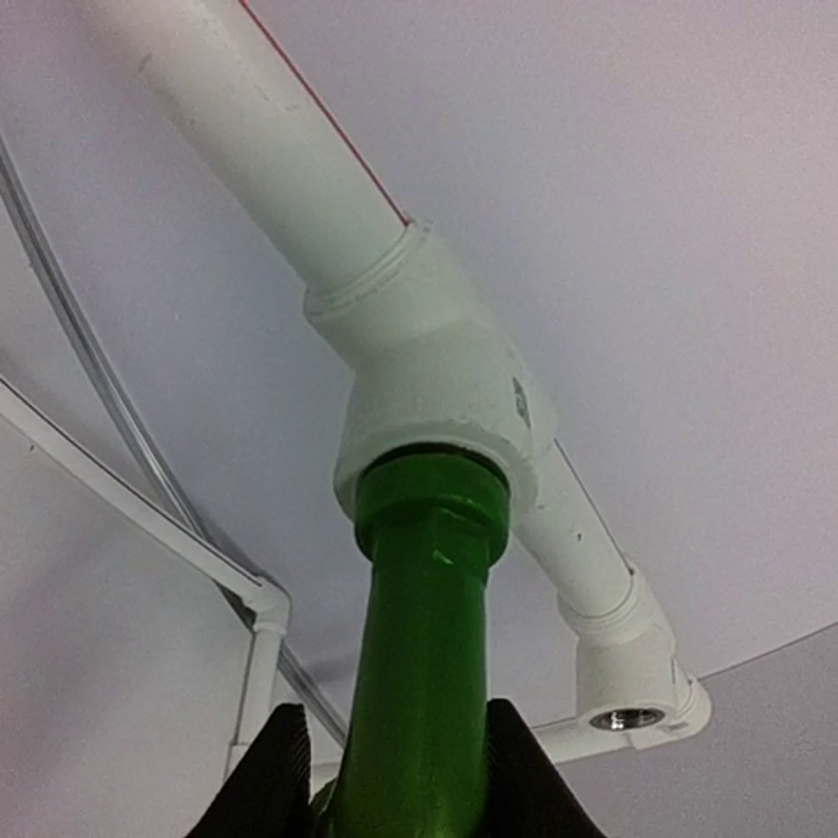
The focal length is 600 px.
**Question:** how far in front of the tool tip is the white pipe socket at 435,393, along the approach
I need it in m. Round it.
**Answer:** 0.04 m more.

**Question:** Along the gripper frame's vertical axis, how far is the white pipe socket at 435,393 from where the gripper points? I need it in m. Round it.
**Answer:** Move 0.04 m up.

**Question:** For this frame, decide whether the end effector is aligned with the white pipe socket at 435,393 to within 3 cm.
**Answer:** No

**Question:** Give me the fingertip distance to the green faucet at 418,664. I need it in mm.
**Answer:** The gap is 23 mm.

